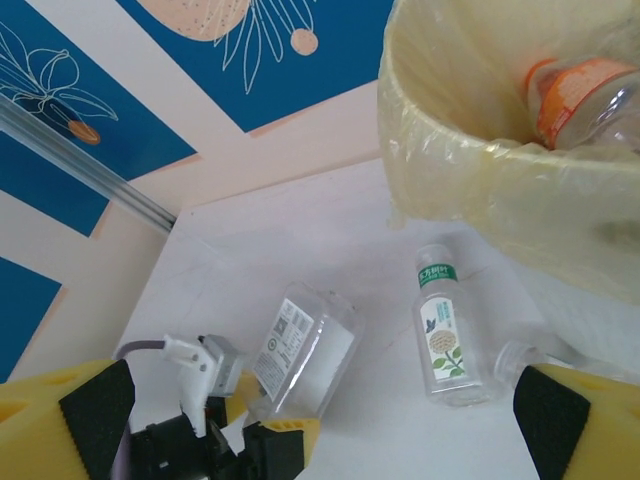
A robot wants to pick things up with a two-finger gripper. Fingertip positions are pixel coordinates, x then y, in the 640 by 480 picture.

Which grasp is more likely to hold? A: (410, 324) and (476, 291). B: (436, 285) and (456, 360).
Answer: A

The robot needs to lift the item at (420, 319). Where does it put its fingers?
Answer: [[411, 348], [482, 295]]

